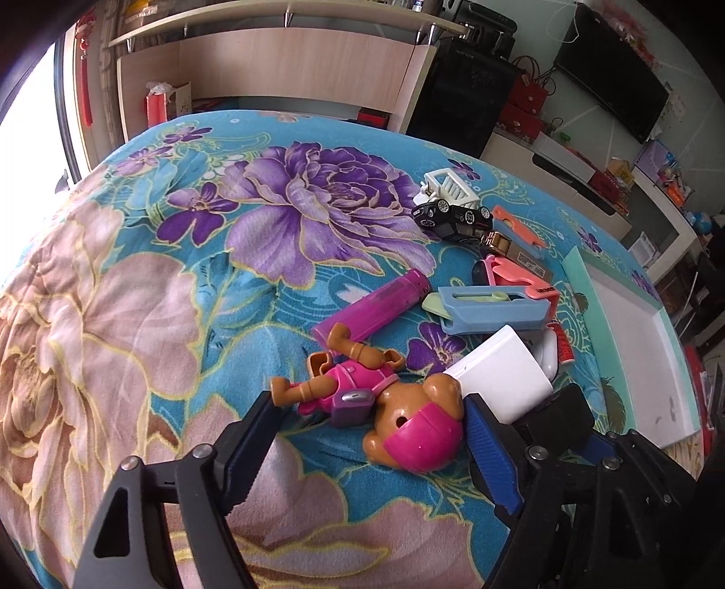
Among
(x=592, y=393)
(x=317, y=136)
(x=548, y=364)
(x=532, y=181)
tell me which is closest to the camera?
(x=548, y=364)

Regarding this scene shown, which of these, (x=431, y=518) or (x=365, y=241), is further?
(x=365, y=241)

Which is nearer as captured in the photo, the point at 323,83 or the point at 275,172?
the point at 275,172

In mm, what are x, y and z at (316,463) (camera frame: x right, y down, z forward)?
(-23, 64, 111)

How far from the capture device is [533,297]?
149mm

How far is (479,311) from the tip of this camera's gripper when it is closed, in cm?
7.5

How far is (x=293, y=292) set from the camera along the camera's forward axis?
15.8 cm

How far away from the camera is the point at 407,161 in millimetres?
291

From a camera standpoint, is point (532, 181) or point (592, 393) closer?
point (592, 393)

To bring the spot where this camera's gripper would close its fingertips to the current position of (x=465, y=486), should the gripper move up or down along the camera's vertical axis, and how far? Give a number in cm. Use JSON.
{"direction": "down", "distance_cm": 5.0}

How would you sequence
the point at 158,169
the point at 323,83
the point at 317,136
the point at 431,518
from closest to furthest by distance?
the point at 431,518 → the point at 158,169 → the point at 317,136 → the point at 323,83

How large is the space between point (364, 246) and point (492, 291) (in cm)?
9.4

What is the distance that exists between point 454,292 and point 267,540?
16.7 cm

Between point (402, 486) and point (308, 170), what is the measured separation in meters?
0.267

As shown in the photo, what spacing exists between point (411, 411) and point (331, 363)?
0.144ft

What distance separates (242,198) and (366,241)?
0.356ft

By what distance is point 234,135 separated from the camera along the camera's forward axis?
0.256 metres

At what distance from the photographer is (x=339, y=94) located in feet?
3.374

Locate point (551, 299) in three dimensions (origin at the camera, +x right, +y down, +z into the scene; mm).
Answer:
(119, -13, 152)

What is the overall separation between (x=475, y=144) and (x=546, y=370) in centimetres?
130.8

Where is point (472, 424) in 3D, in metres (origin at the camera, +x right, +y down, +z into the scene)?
(0.042, 0.042, 0.101)

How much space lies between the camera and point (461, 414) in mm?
105

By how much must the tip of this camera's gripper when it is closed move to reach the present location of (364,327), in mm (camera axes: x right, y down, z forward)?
(-2, -31, 20)

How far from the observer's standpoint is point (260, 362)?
0.423ft

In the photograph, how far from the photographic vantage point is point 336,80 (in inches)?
37.70

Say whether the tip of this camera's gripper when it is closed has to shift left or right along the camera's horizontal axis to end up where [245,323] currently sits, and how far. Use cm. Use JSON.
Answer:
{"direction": "left", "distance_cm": 6.5}

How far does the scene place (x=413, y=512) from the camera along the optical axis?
0.106m
